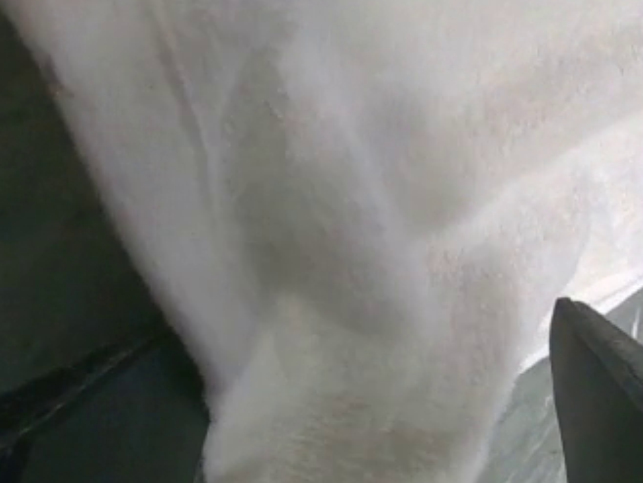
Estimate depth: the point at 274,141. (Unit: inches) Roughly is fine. 5 in.
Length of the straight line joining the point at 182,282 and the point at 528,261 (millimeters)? 94 mm.
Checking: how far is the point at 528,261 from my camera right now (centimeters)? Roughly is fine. 19 cm.
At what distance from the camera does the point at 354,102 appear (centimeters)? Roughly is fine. 14 cm.
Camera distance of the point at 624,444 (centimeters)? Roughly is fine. 9 cm.
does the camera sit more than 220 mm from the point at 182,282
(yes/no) No.
